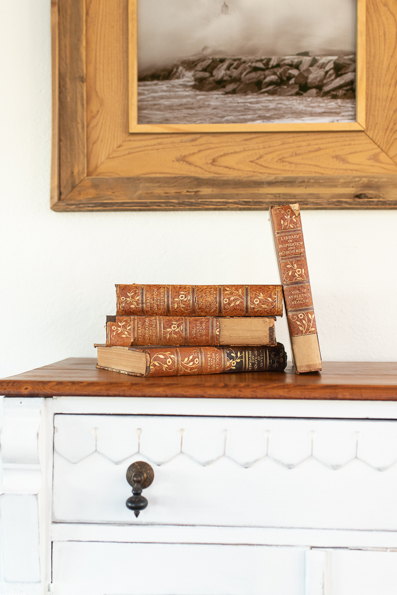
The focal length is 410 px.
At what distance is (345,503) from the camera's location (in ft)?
1.91

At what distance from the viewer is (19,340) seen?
996mm

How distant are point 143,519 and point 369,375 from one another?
1.39ft

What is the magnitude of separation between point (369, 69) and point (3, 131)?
89 cm

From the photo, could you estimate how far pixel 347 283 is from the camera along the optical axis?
987mm

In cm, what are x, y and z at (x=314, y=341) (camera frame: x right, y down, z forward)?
(19, 7, 69)

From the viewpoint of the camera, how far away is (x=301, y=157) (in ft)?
3.17

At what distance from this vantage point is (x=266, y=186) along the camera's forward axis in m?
0.96

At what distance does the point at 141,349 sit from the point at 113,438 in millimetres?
137

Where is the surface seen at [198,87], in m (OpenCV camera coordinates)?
(0.00, -0.50, 0.97)

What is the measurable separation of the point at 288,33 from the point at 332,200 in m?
0.40

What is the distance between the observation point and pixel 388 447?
588mm

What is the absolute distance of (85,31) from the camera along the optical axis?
0.96 meters

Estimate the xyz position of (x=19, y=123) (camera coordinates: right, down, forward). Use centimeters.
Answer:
(-44, -43, 100)

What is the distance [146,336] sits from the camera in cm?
67

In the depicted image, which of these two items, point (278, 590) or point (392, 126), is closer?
point (278, 590)

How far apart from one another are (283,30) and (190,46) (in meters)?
0.22

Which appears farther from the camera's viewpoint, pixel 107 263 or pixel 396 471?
pixel 107 263

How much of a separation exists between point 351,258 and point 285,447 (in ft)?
1.83

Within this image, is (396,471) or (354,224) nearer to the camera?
(396,471)

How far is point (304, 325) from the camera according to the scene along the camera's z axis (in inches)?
26.7
